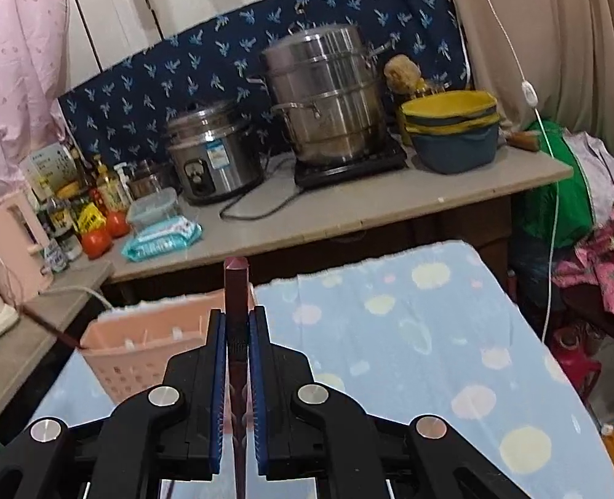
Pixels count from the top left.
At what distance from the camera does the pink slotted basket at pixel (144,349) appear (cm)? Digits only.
31.9
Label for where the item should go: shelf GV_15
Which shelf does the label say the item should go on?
Shelf GV_15.
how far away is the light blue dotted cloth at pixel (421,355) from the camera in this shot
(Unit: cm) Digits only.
42.6
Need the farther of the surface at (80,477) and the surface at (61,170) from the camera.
surface at (61,170)
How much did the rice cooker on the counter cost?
Can't tell from the photo.
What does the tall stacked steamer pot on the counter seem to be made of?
It seems to be made of shiny metal, likely stainless steel.
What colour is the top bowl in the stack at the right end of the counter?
Yellow.
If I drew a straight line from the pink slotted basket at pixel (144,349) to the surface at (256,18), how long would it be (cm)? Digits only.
108.2
